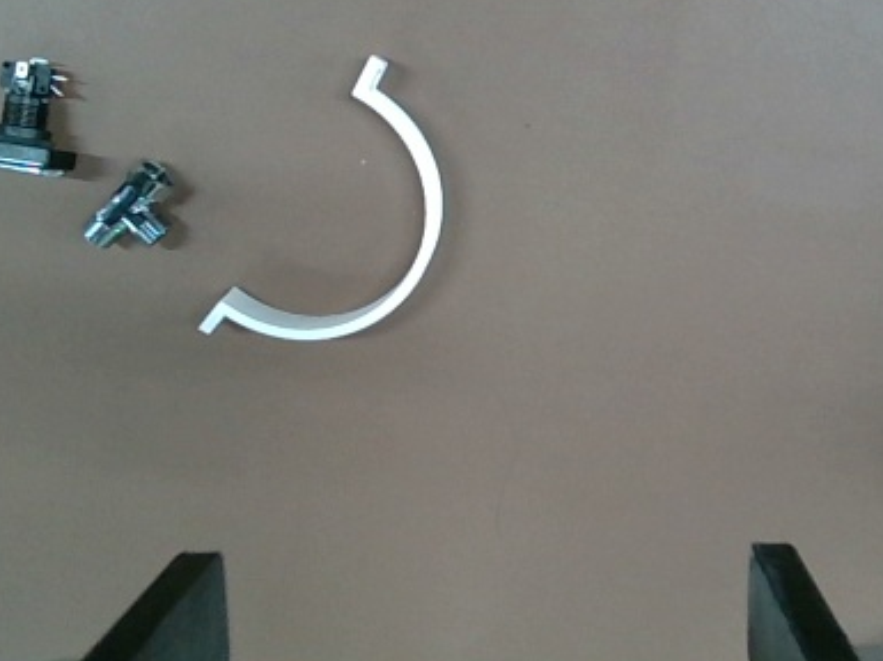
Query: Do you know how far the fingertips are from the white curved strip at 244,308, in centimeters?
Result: Looks like 41.5 centimeters.
